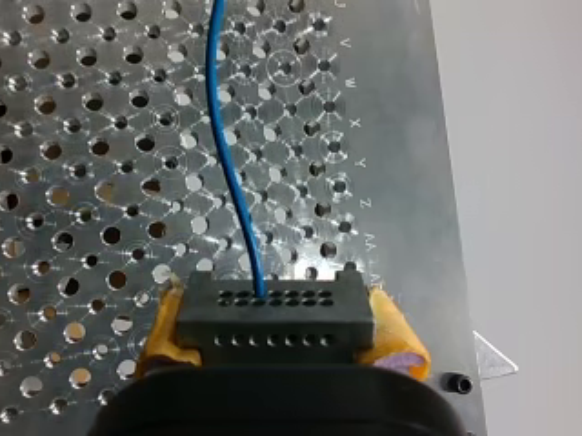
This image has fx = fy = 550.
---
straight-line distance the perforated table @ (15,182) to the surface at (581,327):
31.0 centimetres
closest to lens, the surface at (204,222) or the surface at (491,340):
The surface at (204,222)
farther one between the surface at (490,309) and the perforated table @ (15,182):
The surface at (490,309)
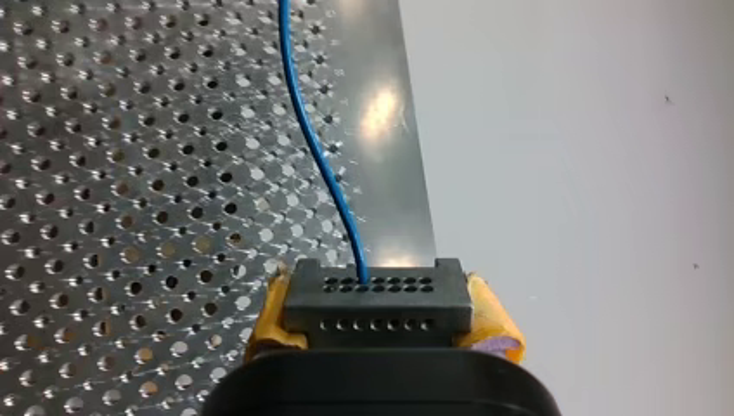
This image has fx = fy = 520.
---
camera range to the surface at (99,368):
30.2 centimetres
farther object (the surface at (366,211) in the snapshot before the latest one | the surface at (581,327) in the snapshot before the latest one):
The surface at (581,327) in the snapshot before the latest one
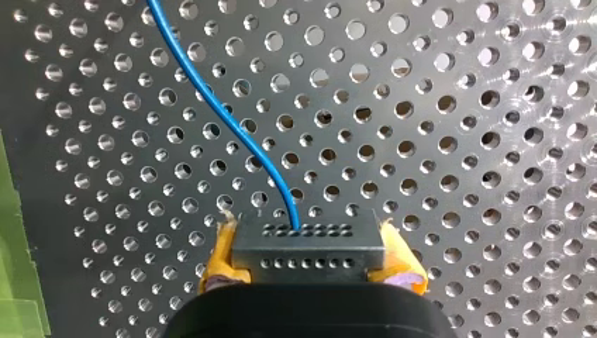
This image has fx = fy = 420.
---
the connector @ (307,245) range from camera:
12.3 centimetres
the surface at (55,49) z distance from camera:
22.3 centimetres
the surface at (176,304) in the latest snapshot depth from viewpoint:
25.8 centimetres
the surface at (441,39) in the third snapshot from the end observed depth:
30.3 centimetres
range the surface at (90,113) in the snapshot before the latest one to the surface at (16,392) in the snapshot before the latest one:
16.4 centimetres
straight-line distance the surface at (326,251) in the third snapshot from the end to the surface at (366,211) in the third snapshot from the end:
2.9 centimetres
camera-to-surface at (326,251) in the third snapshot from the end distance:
26.7 centimetres
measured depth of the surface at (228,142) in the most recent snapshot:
22.6 centimetres
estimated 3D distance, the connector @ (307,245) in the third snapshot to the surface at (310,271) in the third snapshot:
0.7 centimetres
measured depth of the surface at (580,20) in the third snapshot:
19.2 centimetres
